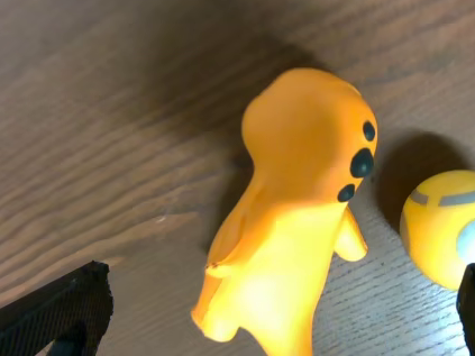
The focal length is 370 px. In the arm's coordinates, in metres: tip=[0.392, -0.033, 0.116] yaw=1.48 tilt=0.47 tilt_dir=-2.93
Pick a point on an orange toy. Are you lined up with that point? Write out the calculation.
Orange toy: pixel (310, 121)
Where the gripper would land: (297, 233)
Offset right in the image: about 0.005 m
Offset up in the image: about 0.048 m
Image right, in the arm's axes = (cos(yaw), sin(yaw)) = (cos(1.48), sin(1.48)) = (0.091, 0.996)
Image up, in the arm's axes = (-sin(yaw), cos(yaw)) = (-0.996, 0.091)
Move = offset right * image right + offset up * image up = 0.005 * (0.091, 0.996) + 0.048 * (-0.996, 0.091) = (-0.047, 0.009) m
Target = tip + move = (0.392, -0.033) + (-0.047, 0.009) = (0.345, -0.024) m
Length of the move = sqrt((-0.047)^2 + 0.009^2) = 0.048 m
Lined up (within 0.02 m)? 0.048 >= 0.02, so no
